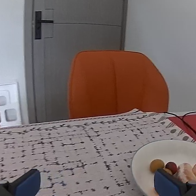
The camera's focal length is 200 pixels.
### Depth of the plate located at [176, 150] from the viewer, in cm? Just the number.
38.3

### Depth of the surface at [117, 1] from the viewer, in cm? Just the number.
166.4

### Depth of the surface at [195, 79] from the viewer, in cm? Just the number.
105.8

### Depth of the surface at [50, 3] from the viewer, in cm? Just the number.
147.7

### Depth of the surface at [169, 113] from the viewer, in cm? Just the number.
62.6

### Depth of the surface at [95, 138] from the viewer, in cm? Just the number.
45.6

### Camera distance of the surface at [110, 118], in cm? Just the number.
56.7

